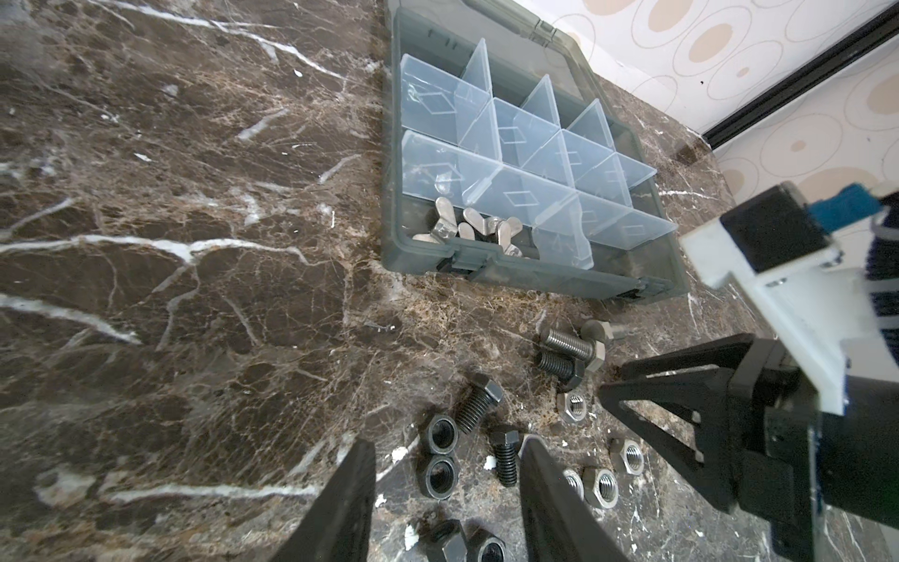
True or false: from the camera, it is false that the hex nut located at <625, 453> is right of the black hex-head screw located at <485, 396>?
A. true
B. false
B
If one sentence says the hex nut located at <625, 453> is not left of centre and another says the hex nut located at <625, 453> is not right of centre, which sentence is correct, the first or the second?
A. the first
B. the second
A
